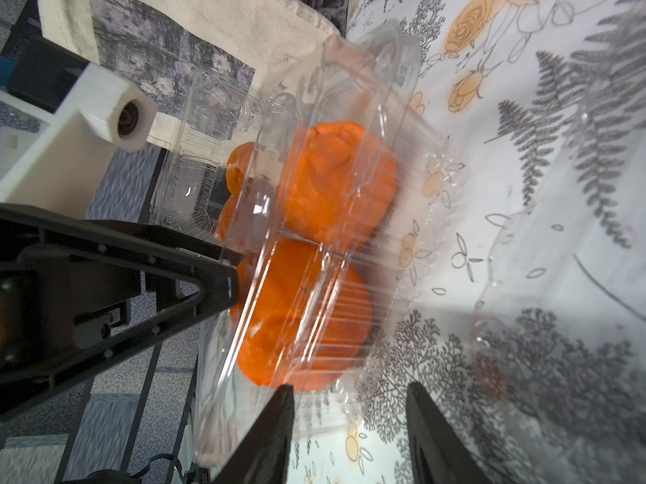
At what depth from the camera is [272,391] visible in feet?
0.400

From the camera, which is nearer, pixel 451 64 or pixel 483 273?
pixel 483 273

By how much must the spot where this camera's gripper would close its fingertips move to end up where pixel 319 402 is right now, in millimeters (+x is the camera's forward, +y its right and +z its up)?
(83, -11, -47)

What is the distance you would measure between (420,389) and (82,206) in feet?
0.628

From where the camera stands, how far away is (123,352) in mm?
108

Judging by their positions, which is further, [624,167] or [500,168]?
[500,168]

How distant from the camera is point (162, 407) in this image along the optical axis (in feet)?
1.933

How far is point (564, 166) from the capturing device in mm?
84

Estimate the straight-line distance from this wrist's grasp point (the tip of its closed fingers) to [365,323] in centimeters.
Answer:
4.7

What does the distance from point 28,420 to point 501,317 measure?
0.741m

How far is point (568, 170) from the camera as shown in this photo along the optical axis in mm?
83

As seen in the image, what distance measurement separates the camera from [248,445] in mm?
68

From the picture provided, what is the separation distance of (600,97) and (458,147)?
52mm

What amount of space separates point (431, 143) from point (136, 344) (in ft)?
0.526

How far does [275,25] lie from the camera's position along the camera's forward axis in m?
0.318

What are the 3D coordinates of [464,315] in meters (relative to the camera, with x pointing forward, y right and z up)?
(0.103, 0.056, -0.027)

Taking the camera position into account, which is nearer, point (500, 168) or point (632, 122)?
point (632, 122)

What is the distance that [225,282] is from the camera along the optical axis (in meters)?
0.120

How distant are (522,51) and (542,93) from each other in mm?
25

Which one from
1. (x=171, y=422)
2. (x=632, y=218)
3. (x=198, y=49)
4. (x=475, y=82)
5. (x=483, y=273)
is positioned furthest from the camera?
(x=171, y=422)

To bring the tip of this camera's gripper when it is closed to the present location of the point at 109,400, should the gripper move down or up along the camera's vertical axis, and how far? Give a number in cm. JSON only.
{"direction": "down", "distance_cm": 23.1}

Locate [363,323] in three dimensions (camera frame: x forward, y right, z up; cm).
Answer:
(13.7, 2.1, -3.9)

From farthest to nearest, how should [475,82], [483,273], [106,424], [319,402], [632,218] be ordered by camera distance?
[106,424] → [319,402] → [475,82] → [483,273] → [632,218]

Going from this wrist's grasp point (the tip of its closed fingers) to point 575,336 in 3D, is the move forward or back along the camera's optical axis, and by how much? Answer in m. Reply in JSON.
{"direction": "back", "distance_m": 0.023}

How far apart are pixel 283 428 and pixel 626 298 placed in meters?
0.100

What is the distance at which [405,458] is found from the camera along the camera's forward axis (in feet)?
0.364

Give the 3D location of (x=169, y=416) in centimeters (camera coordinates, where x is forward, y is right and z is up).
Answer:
(59.3, -31.7, -34.1)
